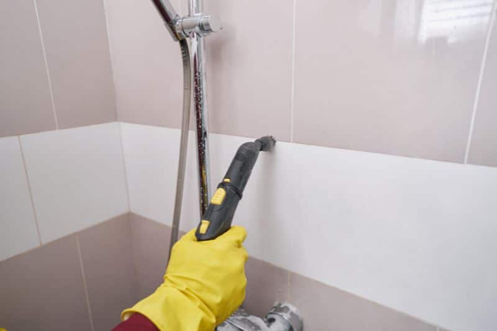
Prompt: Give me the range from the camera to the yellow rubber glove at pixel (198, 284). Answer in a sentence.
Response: The depth of the yellow rubber glove at pixel (198, 284) is 55.4 centimeters.

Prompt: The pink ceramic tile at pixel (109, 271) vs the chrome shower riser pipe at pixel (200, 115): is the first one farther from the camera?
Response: Yes

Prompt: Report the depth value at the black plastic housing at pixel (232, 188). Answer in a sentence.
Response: Relative to the camera, the black plastic housing at pixel (232, 188) sits at a depth of 58.5 centimeters.

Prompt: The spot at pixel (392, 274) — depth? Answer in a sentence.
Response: The distance from the camera to the spot at pixel (392, 274) is 59.6 centimeters.

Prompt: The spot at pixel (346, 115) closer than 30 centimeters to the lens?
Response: No

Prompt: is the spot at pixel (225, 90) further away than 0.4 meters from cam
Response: Yes

